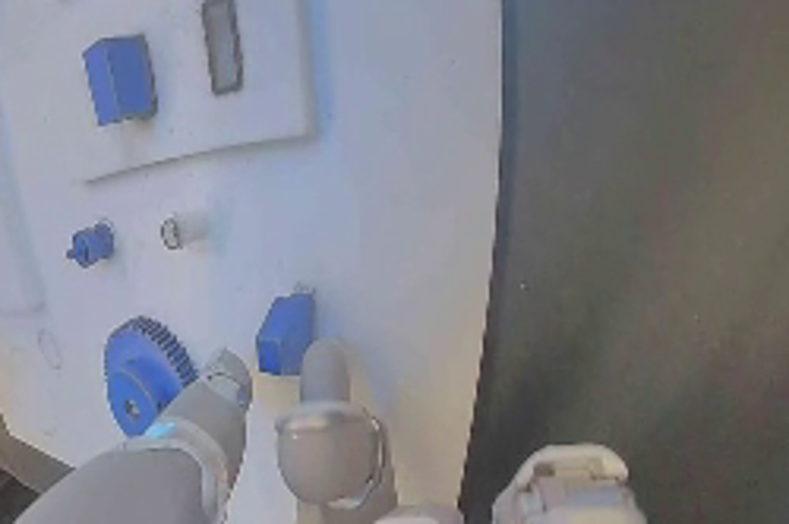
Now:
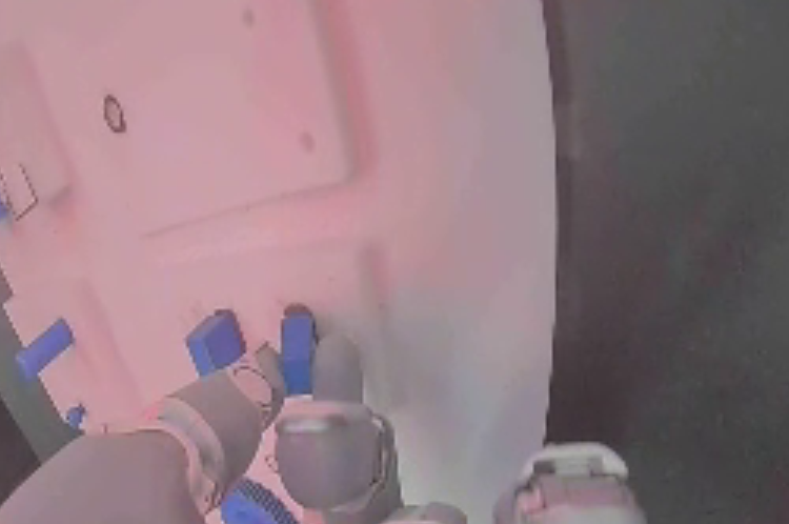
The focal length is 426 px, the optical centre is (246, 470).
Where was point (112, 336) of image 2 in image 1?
[8, 155]
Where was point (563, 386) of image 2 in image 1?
[519, 70]
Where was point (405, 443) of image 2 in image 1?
[331, 179]
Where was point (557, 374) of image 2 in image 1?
[510, 56]
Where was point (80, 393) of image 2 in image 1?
out of view
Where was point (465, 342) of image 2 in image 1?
[405, 17]
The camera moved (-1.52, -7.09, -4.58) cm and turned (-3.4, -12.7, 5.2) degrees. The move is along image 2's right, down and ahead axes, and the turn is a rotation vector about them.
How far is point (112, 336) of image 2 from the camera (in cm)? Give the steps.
Same point in image 1: (8, 155)
Lens distortion: too large to triangulate
Depth by eye ≈ 24.7 cm
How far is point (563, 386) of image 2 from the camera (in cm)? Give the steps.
Same point in image 1: (519, 70)
Lens distortion: too large to triangulate
Depth by eye ≈ 10.0 cm
